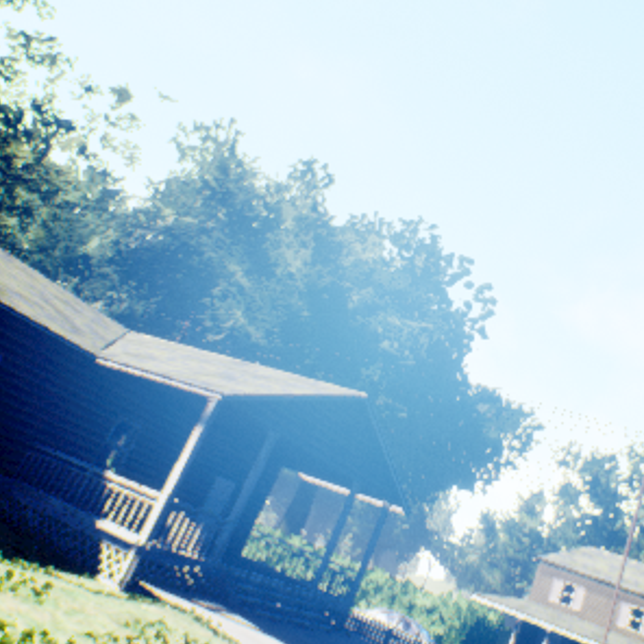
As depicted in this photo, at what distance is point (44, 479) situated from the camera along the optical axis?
18767 millimetres

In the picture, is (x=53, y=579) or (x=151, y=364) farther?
(x=151, y=364)

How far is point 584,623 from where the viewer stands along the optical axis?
1846 inches

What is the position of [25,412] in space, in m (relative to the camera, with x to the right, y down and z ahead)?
(-7.18, 2.22, 19.30)

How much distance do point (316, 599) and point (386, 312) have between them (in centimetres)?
4753

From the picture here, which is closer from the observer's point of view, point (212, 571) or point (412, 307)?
point (212, 571)

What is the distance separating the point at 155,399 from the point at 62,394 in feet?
10.0

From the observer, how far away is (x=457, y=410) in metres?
69.9

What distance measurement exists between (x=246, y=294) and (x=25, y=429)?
51.6 meters

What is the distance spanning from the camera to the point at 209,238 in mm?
77094

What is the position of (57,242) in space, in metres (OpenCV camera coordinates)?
(-25.90, -8.20, 76.74)

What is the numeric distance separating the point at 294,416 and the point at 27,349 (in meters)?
6.77

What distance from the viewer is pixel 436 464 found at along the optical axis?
74.7 metres

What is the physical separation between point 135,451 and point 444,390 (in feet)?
176

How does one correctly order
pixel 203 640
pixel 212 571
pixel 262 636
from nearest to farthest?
pixel 203 640 < pixel 262 636 < pixel 212 571

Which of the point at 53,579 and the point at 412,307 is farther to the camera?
the point at 412,307

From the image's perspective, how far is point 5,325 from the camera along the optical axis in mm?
18463

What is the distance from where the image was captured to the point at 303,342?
2809 inches

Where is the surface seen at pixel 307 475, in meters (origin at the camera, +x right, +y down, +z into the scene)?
(-0.32, 5.84, 27.46)

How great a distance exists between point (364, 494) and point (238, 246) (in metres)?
49.2

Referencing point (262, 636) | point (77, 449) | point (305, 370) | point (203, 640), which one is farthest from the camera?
point (305, 370)

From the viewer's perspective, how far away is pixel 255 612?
17754 millimetres

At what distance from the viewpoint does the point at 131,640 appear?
10.5 meters
